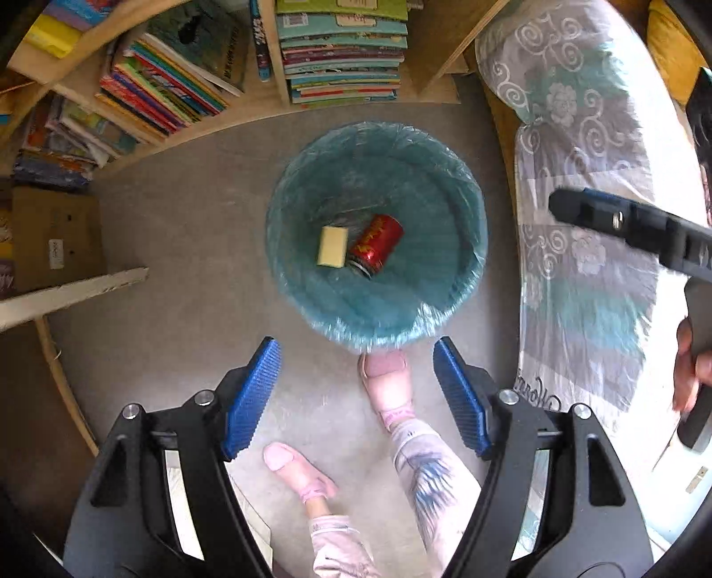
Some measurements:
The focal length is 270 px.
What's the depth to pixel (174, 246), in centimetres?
47.3 cm.

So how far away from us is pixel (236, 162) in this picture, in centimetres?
47.2 cm.

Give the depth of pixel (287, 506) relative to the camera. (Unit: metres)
0.588 m.

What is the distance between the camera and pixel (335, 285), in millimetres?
413 mm.

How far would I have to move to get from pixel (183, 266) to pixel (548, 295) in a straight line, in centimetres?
68.3 cm.

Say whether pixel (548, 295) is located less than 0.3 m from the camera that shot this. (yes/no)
No.

